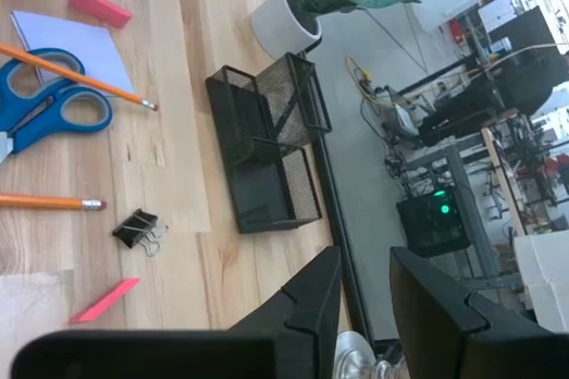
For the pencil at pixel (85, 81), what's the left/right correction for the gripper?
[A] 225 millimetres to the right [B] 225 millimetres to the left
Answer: [B] 225 millimetres to the left
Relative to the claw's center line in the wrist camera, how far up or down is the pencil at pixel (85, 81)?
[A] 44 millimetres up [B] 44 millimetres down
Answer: [A] 44 millimetres up
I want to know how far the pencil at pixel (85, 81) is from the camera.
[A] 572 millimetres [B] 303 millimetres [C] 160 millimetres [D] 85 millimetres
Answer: [B] 303 millimetres
